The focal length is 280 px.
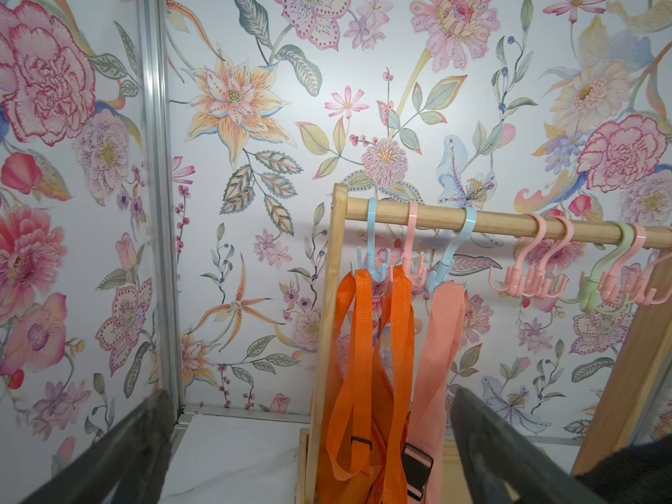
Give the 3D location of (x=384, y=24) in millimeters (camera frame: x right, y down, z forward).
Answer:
(89, -402, 533)

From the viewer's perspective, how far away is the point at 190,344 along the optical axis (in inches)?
27.36

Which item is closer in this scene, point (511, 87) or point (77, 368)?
point (77, 368)

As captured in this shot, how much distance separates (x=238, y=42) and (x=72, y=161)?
34.8 centimetres

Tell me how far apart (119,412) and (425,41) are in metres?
0.896

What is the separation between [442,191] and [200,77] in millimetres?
542

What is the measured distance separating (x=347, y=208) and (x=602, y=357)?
839 millimetres

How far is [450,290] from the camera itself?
16.68 inches

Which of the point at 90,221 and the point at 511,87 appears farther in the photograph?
the point at 511,87

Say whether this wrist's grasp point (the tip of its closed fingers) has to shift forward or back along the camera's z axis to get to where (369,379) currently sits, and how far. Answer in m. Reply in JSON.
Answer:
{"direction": "forward", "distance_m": 0.303}

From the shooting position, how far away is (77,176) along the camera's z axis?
15.04 inches

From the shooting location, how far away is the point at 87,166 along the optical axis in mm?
398

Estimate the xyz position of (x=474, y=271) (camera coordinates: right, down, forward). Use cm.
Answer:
(32.5, 4.3, 70.3)

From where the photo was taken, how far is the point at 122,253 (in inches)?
19.31

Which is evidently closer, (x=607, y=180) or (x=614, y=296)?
(x=614, y=296)

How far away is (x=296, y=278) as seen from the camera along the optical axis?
66.8 centimetres

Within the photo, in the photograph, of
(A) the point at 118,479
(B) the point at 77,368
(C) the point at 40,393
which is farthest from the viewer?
(B) the point at 77,368

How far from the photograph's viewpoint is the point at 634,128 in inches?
24.65

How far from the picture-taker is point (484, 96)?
22.94 inches

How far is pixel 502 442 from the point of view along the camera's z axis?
0.249ft

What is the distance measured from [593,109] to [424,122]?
338 mm

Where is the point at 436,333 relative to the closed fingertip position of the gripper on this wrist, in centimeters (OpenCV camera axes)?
(14.9, 6.0, 32.5)

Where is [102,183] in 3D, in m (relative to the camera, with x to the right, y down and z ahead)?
(-0.384, -0.105, 0.431)

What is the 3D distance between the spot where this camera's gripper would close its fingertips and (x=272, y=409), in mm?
779

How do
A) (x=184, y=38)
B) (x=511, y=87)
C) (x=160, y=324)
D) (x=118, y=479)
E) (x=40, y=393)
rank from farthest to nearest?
(x=160, y=324)
(x=511, y=87)
(x=184, y=38)
(x=40, y=393)
(x=118, y=479)

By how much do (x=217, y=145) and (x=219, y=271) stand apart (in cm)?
26.4

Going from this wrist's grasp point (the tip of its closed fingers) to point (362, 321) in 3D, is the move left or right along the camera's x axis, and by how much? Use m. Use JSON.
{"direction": "right", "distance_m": 0.043}
